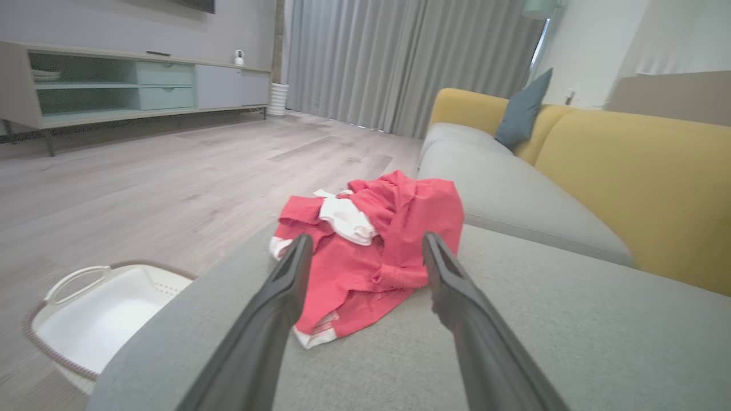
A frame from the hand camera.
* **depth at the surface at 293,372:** 228 mm
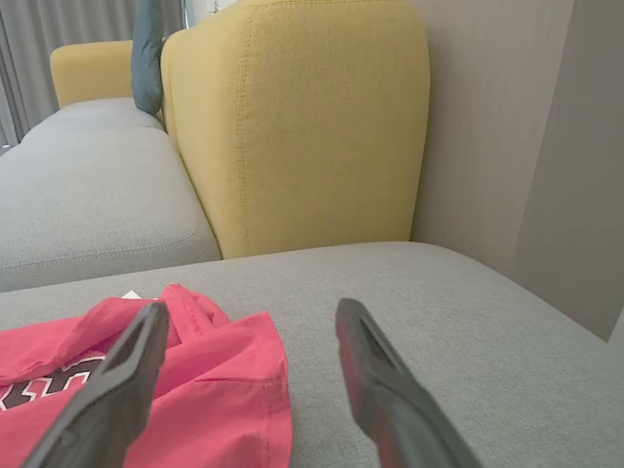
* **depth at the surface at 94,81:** 2493 mm
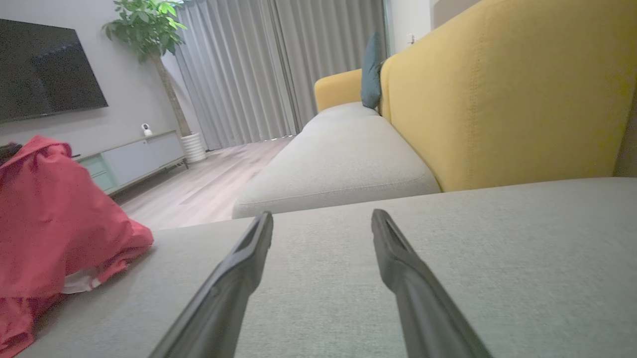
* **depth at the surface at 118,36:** 2672 mm
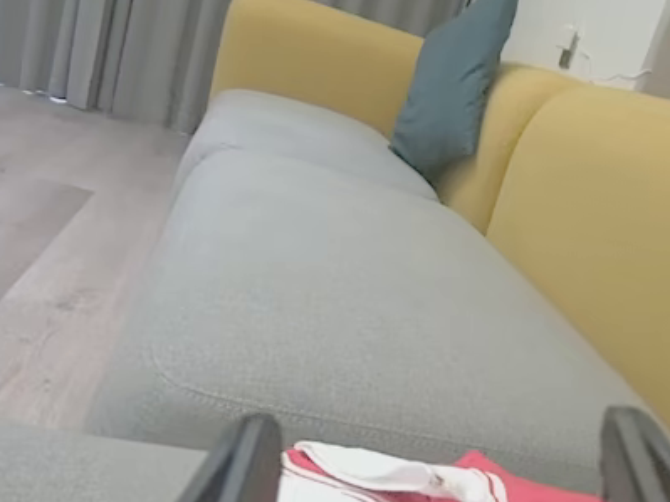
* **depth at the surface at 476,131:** 1887 mm
